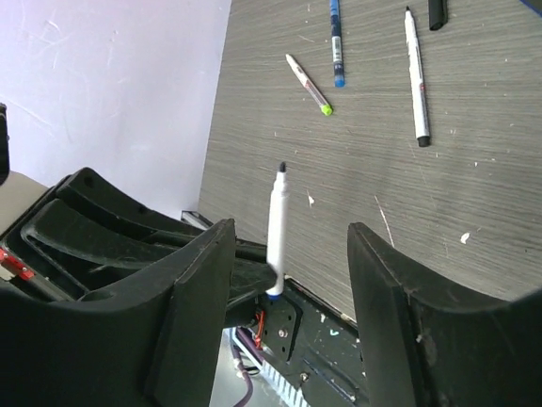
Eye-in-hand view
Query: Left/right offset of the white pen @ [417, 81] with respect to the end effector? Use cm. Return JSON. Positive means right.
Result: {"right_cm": 10.7}
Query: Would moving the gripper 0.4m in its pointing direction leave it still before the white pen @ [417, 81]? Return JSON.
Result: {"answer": false}
